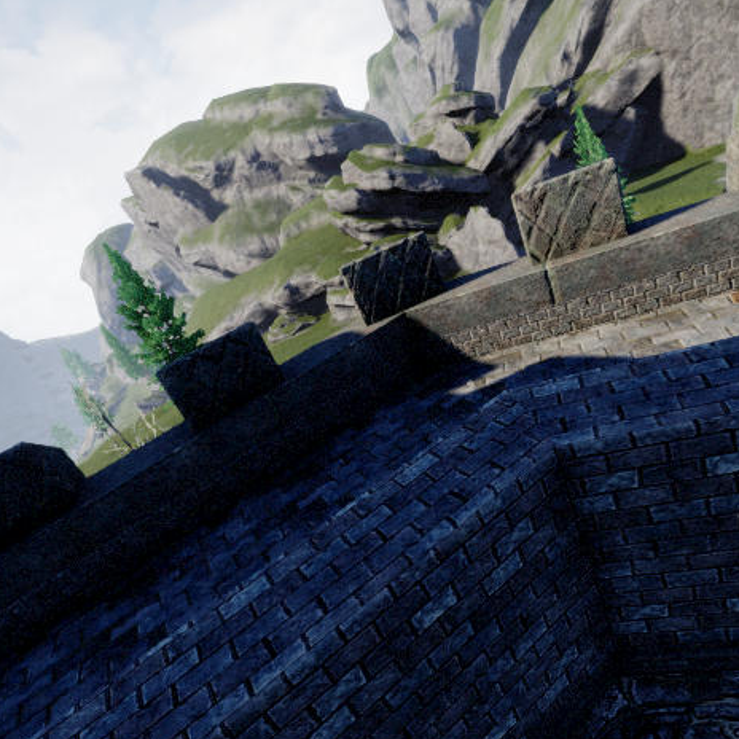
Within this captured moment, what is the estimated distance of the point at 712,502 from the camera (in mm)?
3499

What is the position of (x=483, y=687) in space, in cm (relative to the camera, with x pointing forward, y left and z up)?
(369, -86, -240)

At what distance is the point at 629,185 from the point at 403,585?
66345 mm

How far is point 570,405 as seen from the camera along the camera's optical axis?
394 centimetres

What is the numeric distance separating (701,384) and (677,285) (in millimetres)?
3754

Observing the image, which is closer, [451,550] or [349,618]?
[349,618]

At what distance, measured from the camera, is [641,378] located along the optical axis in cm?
386

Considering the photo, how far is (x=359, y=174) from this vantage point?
190 ft

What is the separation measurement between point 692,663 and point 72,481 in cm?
719

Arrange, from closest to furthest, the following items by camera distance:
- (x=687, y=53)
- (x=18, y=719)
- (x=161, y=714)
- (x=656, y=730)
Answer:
1. (x=161, y=714)
2. (x=18, y=719)
3. (x=656, y=730)
4. (x=687, y=53)

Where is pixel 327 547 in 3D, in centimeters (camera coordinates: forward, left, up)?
(367, 29, -129)

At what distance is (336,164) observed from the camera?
79.5 meters

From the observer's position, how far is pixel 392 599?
10.3 ft

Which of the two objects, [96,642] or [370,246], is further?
[370,246]

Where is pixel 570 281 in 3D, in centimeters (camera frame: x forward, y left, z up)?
(691, -281, 122)

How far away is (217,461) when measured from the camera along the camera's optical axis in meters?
6.78

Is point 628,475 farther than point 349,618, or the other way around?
point 628,475

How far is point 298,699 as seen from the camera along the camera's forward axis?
2.96 metres

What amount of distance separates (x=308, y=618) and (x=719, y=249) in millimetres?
6544

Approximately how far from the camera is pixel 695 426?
10.7 feet

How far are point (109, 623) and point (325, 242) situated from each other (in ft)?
210

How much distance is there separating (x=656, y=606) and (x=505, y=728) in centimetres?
163

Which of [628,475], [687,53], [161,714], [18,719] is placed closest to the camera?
[161,714]
